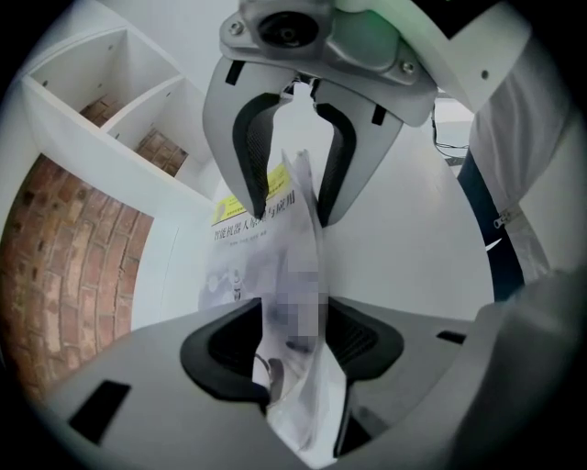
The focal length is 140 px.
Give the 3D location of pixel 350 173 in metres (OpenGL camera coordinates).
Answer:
(0.034, 0.035, -0.075)

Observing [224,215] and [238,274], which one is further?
[224,215]

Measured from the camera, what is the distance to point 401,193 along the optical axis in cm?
9.6

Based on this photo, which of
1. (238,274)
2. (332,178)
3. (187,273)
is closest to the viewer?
(332,178)

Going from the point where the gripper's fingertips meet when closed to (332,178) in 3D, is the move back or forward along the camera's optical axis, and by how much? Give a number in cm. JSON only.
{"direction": "back", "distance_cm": 2.9}

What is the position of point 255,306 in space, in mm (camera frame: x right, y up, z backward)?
(-25, -48, -84)

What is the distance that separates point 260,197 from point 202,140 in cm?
46.8

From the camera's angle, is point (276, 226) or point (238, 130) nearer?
point (238, 130)

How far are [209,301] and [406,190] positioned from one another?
0.238 m

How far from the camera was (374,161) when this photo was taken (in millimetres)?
66

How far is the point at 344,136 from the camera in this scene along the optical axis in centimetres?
6.0

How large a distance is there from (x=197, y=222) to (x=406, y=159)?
1.211 ft

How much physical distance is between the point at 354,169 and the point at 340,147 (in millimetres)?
15

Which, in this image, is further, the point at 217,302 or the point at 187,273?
the point at 187,273

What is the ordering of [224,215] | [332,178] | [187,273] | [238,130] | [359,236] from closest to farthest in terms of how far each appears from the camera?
1. [238,130]
2. [332,178]
3. [359,236]
4. [224,215]
5. [187,273]

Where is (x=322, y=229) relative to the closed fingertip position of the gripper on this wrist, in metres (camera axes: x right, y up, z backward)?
(0.017, 0.056, -0.009)

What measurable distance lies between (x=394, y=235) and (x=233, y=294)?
0.155 m

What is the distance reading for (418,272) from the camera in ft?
0.243

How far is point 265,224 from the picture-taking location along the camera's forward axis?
0.139 metres

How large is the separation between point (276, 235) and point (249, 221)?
1.59 inches

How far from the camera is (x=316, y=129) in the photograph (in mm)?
180

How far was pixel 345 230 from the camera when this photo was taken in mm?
109

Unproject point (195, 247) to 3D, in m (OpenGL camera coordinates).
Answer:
(-0.192, -0.028, -0.240)

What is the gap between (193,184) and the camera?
1.239ft

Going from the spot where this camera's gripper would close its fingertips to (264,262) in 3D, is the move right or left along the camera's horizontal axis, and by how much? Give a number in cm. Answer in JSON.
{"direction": "left", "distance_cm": 3.4}

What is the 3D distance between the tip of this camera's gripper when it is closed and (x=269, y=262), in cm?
4.1

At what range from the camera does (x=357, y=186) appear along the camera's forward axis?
0.264 feet
